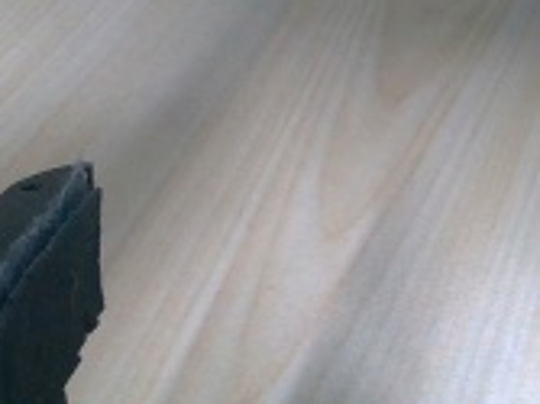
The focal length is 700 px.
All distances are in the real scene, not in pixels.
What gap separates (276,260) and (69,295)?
2.62 inches

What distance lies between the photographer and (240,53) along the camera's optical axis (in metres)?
0.178

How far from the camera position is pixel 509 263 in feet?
0.524

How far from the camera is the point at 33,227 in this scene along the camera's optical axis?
8.1cm

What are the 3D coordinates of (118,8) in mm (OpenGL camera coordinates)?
(-39, 50, -179)

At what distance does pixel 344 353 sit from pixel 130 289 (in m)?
0.045

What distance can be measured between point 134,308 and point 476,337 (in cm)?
7.1

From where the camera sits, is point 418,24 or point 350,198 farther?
point 418,24

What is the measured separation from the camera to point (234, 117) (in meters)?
0.168

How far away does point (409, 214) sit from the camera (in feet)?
0.530

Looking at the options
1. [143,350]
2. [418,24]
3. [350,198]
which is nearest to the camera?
[143,350]

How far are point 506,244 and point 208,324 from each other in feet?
0.234

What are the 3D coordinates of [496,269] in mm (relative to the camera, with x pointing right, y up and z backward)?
(51, -15, -158)

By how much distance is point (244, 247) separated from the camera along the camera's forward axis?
5.95 inches

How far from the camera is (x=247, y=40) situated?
18.0cm

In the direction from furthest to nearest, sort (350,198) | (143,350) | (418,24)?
(418,24) > (350,198) > (143,350)

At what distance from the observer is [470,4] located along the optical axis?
20.1cm

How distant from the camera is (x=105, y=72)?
168mm

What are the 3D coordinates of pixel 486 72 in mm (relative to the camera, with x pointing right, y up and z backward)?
(59, 35, -188)

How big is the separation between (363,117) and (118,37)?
6.5 centimetres

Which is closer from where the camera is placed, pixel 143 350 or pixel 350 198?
pixel 143 350

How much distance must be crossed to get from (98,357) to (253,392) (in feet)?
0.099

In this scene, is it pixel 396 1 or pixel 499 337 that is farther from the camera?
pixel 396 1
